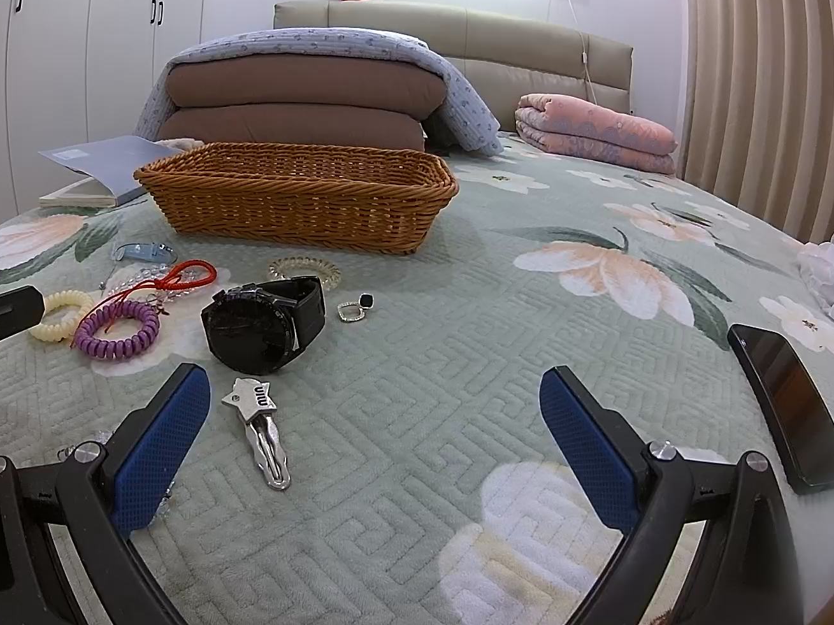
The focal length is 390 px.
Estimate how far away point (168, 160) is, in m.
0.348
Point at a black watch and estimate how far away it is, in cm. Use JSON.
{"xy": [265, 318], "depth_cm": 18.0}
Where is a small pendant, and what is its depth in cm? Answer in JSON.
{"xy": [357, 307], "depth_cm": 24.7}
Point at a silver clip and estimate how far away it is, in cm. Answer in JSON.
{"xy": [265, 427], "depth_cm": 14.6}
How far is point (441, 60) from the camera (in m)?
0.770
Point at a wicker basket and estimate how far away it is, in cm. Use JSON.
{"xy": [297, 197], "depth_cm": 29.4}
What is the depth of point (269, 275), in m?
0.275
